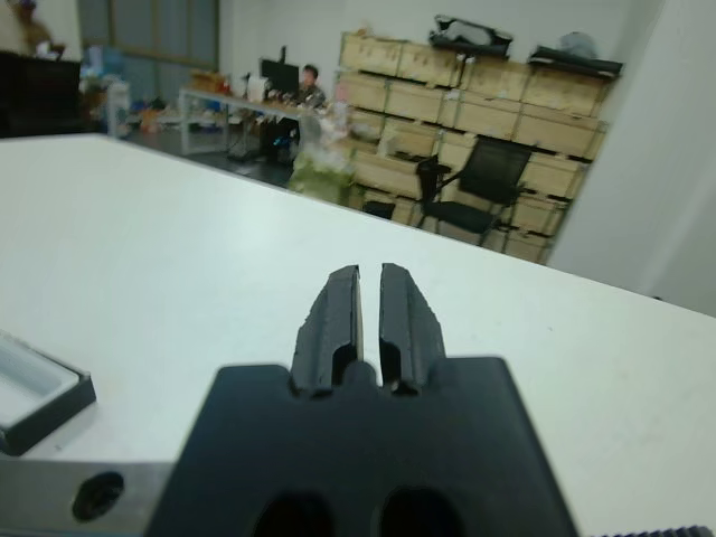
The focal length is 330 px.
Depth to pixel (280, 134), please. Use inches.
Close to 149.3 in.
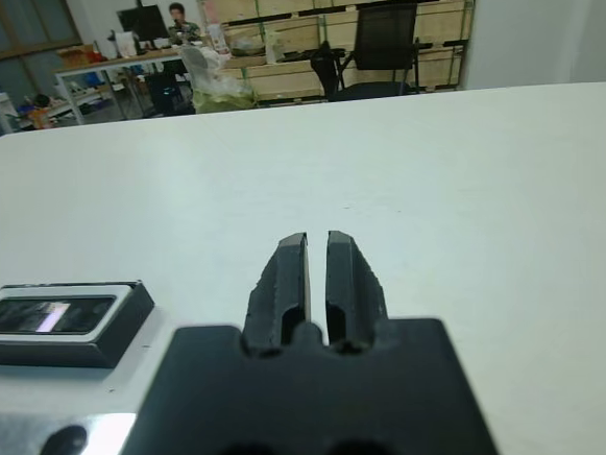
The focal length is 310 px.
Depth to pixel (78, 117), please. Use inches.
Close to 134.1 in.
